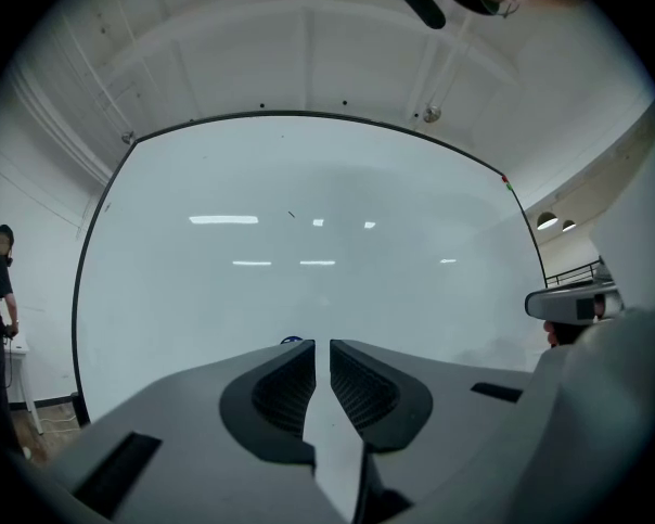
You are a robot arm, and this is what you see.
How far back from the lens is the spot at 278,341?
15.5 cm
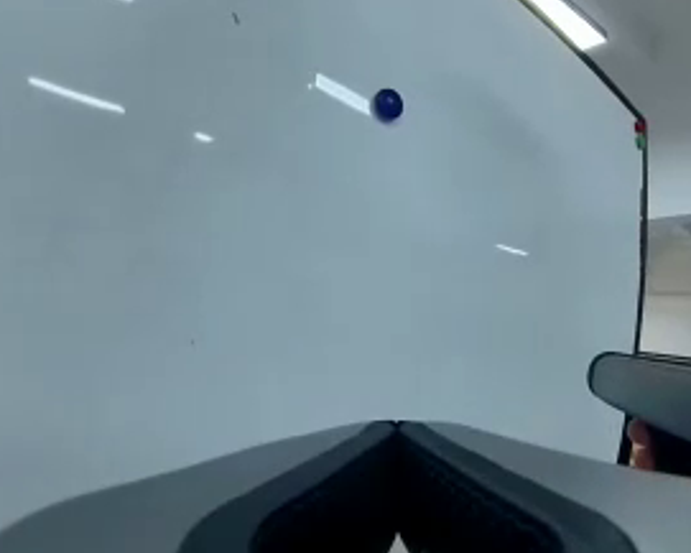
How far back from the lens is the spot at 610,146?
53.4 cm
